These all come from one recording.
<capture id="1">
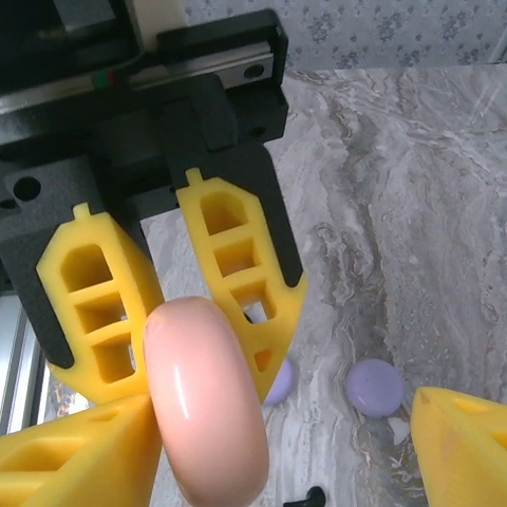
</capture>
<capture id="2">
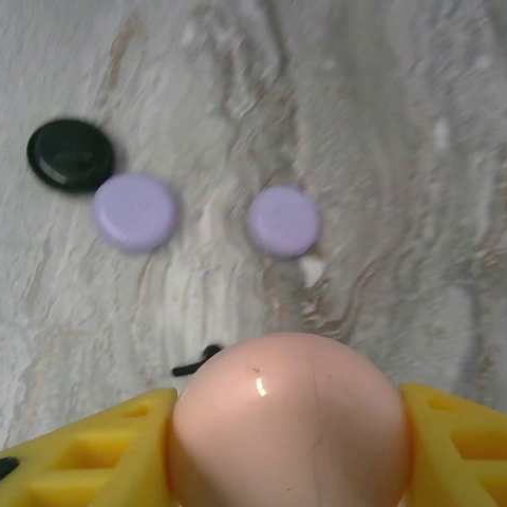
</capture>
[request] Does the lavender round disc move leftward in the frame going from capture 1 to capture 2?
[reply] Yes
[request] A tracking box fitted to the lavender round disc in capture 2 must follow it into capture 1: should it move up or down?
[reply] Down
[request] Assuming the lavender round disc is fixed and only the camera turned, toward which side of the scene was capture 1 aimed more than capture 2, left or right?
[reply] Left
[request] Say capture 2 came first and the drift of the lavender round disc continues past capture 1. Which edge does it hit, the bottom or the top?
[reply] The bottom
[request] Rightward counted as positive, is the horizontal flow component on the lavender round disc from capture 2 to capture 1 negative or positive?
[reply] Positive
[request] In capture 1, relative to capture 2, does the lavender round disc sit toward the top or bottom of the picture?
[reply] Bottom
